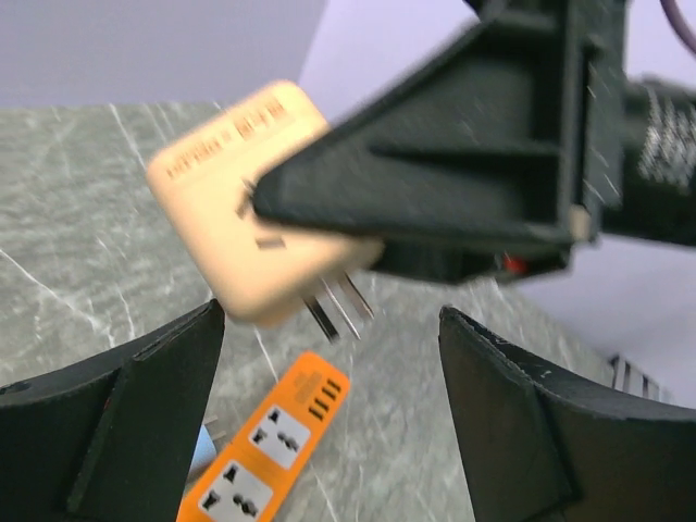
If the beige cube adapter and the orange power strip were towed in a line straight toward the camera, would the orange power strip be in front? no
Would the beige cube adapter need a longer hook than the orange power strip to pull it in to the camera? no
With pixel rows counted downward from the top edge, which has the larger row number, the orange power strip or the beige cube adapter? the orange power strip
